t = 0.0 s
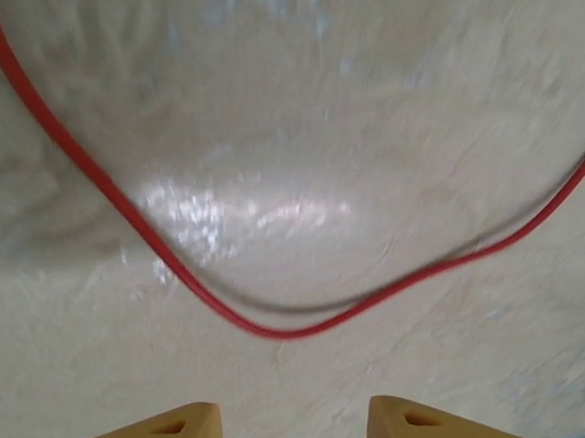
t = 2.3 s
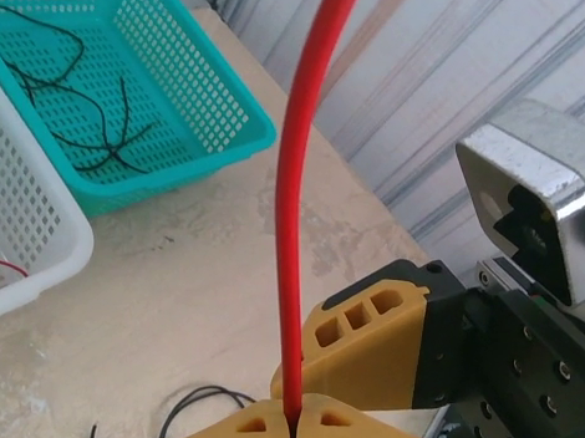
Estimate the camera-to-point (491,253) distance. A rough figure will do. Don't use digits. eighty centimetres
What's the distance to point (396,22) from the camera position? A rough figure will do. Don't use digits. seventy-five centimetres
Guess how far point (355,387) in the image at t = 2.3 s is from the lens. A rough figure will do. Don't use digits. eighteen centimetres
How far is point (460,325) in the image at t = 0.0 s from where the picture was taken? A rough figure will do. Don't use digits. nineteen centimetres
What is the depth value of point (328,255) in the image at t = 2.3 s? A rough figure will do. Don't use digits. sixty-seven centimetres
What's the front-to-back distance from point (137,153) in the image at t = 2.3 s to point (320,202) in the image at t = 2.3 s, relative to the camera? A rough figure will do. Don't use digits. fourteen centimetres
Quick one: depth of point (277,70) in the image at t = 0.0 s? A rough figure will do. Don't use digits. eleven centimetres
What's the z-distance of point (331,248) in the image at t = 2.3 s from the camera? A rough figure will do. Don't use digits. sixty-eight centimetres
